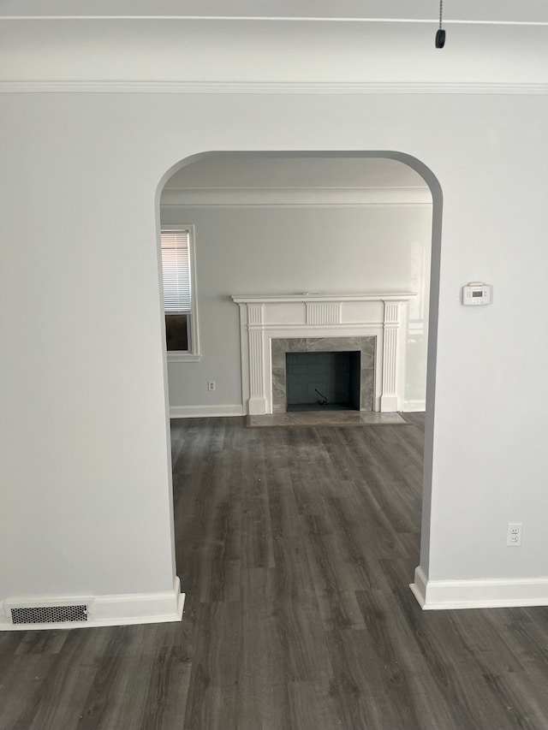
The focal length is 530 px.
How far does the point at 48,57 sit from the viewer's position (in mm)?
2256

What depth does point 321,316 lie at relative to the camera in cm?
637

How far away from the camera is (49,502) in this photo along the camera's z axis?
8.55 feet

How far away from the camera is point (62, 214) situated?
2.39 metres

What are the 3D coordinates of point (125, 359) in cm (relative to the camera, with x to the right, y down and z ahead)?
(-70, -2, 252)

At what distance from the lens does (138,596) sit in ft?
8.81

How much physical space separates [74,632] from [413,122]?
294 cm

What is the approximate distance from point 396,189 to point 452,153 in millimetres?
3642

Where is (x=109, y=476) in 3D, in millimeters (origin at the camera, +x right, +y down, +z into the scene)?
(-810, 547, 2609)

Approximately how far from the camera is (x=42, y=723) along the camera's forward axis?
2.09 metres

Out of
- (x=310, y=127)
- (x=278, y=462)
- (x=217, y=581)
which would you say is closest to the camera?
(x=310, y=127)

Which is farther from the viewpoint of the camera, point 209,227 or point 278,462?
point 209,227

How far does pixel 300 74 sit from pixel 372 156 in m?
0.50

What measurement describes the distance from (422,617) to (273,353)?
408 cm

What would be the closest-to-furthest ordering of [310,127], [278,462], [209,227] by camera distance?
[310,127], [278,462], [209,227]

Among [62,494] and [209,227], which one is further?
[209,227]

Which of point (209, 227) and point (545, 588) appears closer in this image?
point (545, 588)

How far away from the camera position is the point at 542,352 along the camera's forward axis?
103 inches

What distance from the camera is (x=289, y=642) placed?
2.54 m

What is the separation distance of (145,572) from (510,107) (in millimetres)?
2838

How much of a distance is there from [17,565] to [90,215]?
174 centimetres

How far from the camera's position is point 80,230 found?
2406mm

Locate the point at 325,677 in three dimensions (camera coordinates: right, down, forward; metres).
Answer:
(0.23, 1.36, 2.32)
